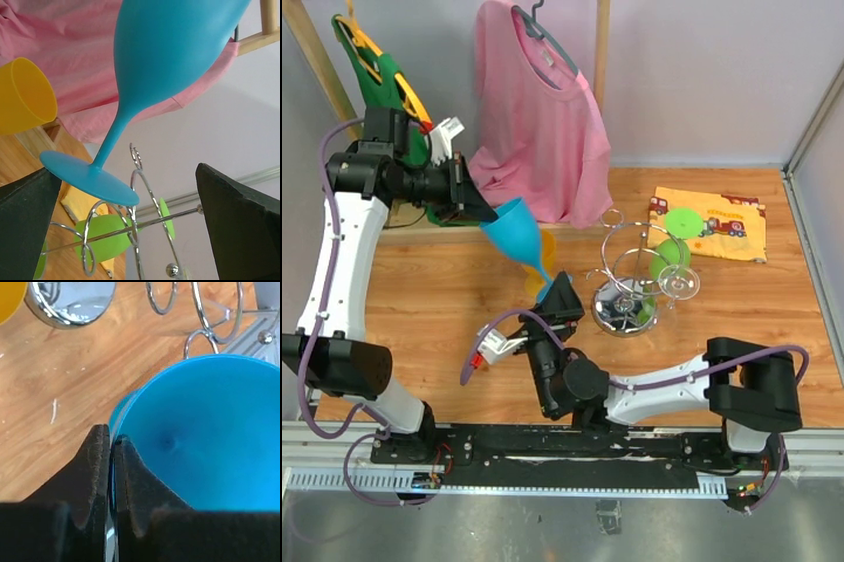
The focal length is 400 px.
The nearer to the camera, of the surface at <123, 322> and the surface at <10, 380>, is the surface at <10, 380>.
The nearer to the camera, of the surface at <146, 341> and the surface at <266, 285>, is the surface at <146, 341>.
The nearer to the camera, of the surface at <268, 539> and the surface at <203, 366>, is the surface at <268, 539>.
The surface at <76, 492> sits 87 millimetres from the camera.
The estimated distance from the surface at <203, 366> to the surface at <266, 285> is 833 millimetres.
